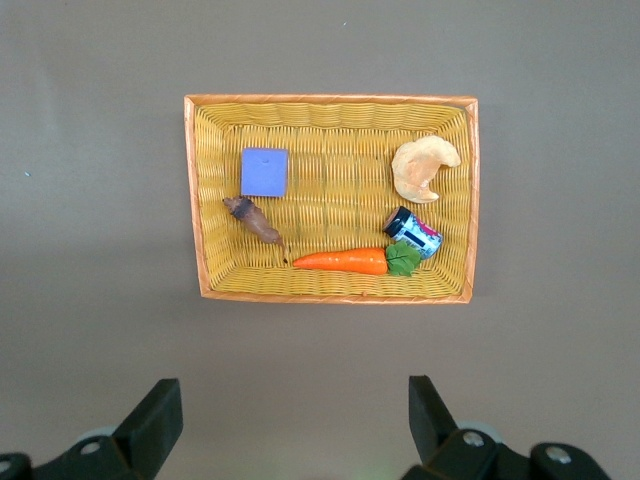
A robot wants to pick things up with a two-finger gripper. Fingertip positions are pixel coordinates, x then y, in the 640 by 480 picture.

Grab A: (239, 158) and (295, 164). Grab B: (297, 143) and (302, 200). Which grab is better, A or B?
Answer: A

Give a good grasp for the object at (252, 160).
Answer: [[239, 170], [294, 174]]

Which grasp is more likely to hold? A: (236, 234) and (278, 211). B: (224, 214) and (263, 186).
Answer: A

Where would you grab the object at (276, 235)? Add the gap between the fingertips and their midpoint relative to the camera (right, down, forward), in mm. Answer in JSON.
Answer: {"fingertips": [[244, 232], [271, 212]], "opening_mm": 50, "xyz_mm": [-93, -27, 564]}

